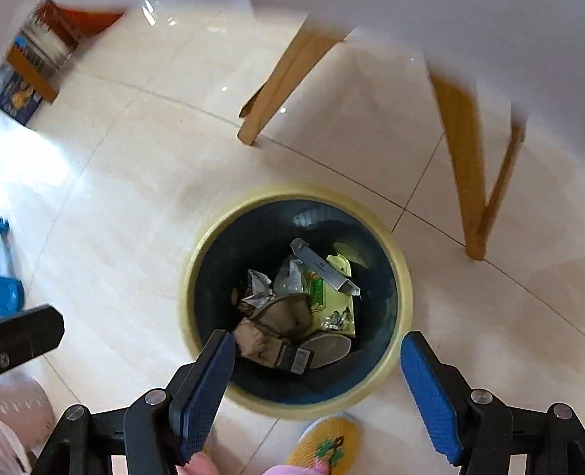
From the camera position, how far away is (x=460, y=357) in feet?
1.564

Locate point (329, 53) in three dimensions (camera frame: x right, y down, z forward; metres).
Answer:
(0.085, -0.473, 0.666)

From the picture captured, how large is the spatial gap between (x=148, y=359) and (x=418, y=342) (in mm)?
625

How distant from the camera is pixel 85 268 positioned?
2.069ft

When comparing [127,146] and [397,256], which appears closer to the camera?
[397,256]

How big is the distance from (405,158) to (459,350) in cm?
40.0

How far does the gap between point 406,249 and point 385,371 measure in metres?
0.311

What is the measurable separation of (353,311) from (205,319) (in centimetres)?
24.3

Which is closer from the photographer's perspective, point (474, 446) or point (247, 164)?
point (474, 446)

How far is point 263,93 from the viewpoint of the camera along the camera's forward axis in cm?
38.5

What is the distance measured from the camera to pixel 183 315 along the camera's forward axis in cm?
32.5

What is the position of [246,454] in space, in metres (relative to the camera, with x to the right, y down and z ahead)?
(-0.103, 0.437, 0.495)

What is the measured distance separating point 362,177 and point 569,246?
0.519 metres

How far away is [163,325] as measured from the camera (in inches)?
22.54

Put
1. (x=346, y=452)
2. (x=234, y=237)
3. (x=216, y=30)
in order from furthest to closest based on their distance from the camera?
(x=216, y=30), (x=346, y=452), (x=234, y=237)

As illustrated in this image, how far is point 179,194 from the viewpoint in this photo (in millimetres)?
628

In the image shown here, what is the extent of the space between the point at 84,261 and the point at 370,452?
0.790 m

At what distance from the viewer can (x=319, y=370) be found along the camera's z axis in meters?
0.435

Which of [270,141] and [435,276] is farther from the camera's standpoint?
[270,141]

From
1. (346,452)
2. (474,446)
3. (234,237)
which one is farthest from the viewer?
(346,452)

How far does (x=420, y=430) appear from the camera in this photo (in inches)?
18.05

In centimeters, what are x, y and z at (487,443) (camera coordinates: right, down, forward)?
(4.8, 5.2, 5.1)

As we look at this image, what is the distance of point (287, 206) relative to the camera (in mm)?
355
